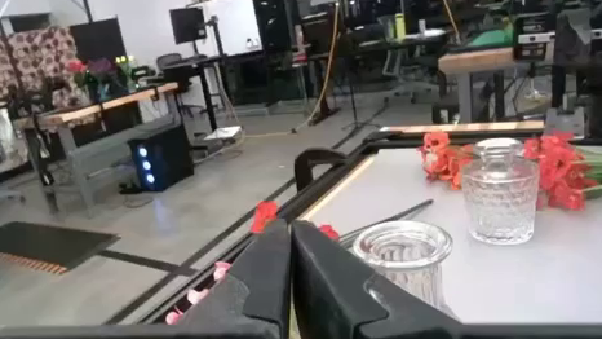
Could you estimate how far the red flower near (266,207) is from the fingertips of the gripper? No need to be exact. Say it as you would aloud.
forty centimetres
